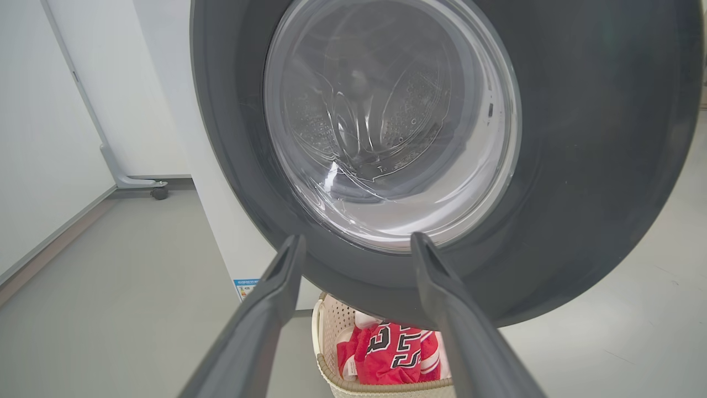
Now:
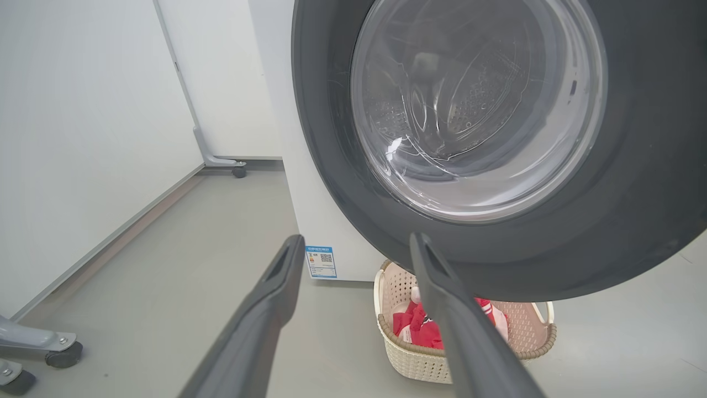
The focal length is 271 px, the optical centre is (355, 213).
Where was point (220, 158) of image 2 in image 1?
[135, 178]
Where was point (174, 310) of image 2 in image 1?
[76, 373]
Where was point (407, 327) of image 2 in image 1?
[352, 358]
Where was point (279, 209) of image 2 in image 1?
[208, 234]
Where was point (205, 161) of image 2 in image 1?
[117, 183]
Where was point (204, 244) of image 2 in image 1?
[115, 285]
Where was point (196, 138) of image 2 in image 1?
[104, 157]
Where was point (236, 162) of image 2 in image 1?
[155, 182]
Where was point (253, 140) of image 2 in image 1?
[175, 157]
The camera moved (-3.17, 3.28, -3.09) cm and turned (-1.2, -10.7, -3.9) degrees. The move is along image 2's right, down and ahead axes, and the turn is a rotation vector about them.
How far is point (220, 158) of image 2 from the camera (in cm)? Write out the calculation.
Same point in image 1: (135, 178)
Lens distortion: too large to triangulate
Estimated depth ≈ 109.1 cm
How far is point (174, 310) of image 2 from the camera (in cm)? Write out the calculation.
Same point in image 1: (76, 373)
Lens distortion: too large to triangulate
Estimated depth ≈ 56.2 cm
